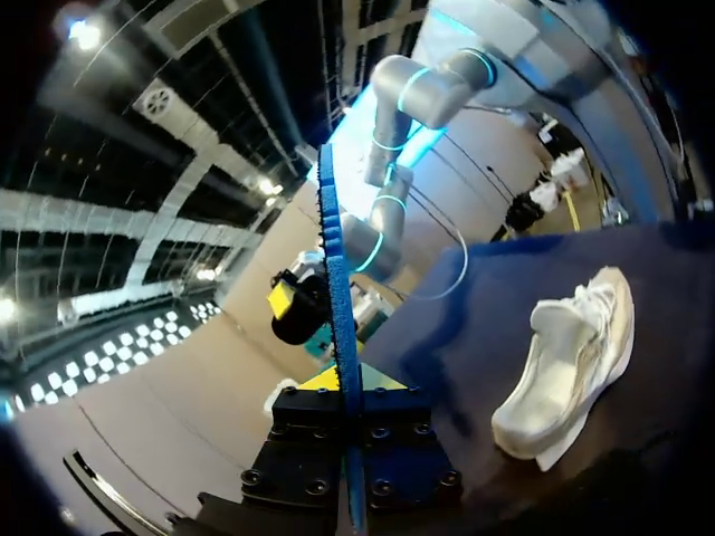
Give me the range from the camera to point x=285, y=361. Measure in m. around 2.67 m
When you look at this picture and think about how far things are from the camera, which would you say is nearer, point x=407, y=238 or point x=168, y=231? point x=407, y=238
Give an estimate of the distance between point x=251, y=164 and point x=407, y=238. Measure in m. around 4.90 m
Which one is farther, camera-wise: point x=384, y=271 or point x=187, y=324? point x=187, y=324
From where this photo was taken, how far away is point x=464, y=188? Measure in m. around 2.07 m
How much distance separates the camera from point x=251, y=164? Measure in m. around 5.12 m
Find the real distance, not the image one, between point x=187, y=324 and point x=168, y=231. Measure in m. around 3.19 m
